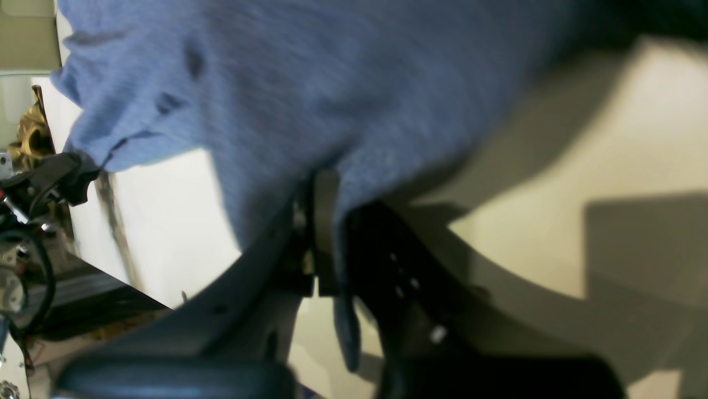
Estimate the true distance between the surface at <189, 344> and the surface at <239, 272>. In m, please. No need to be exact.

About 0.02 m.

Give the 3D distance separating the surface at <704, 149> and the surface at <65, 178>. In m, please. No need to be exact.

The distance is about 0.48 m.

Is the surface at <65, 178> located more distant from the camera compared to the surface at <239, 272>? Reply YES or NO.

YES

